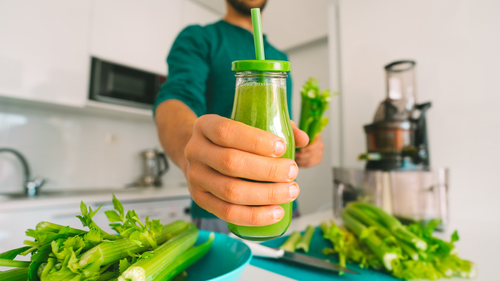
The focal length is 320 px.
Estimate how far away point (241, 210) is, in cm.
30.1
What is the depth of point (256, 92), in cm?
30.5
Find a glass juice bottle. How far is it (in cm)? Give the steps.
Position in the image: (267, 118)
Opposite edges: (262, 60), (267, 238)
Size in pixels = sqrt((267 - 262)^2 + (238 - 60)^2) = 178 px
True size ≈ 17.2 cm
Distance from the camera = focal length * true size / size in pixels = 320 * 17.2 / 178 = 30.9 cm
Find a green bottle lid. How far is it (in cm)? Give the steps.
Position in the image: (261, 65)
Opposite edges: (231, 65), (290, 65)
Size in pixels = 290 - 231 = 59 px
True size ≈ 5.4 cm
Distance from the camera = focal length * true size / size in pixels = 320 * 5.4 / 59 = 29.3 cm
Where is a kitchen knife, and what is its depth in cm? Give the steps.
Position in the image: (293, 257)
Opposite edges: (241, 239), (358, 272)
Size in pixels = sqrt((358 - 241)^2 + (272 - 239)^2) = 122 px
True size ≈ 19.6 cm
Distance from the camera = focal length * true size / size in pixels = 320 * 19.6 / 122 = 51.4 cm
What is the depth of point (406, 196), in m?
0.764
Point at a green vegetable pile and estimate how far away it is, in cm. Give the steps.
Position in the image: (394, 246)
Opposite edges: (320, 225), (475, 269)
Size in pixels = sqrt((475 - 320)^2 + (269 - 225)^2) = 161 px
True size ≈ 26.5 cm
Distance from the camera = focal length * true size / size in pixels = 320 * 26.5 / 161 = 52.7 cm
